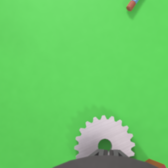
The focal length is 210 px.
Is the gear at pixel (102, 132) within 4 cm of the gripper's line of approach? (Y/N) Y
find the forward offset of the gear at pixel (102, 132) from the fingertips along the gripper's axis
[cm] 7
